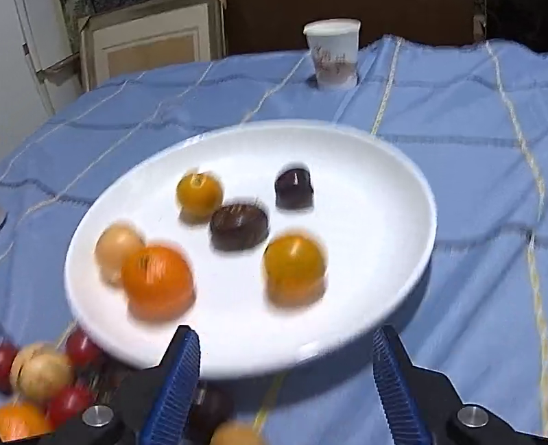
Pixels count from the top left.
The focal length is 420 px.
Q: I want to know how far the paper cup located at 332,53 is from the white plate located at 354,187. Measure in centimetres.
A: 25.7 cm
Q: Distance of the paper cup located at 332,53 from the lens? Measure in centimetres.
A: 50.2 cm
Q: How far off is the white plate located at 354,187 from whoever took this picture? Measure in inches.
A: 12.8 in
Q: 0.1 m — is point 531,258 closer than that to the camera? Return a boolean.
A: false
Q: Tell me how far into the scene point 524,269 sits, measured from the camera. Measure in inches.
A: 9.6 in
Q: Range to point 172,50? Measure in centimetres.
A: 140.8 cm
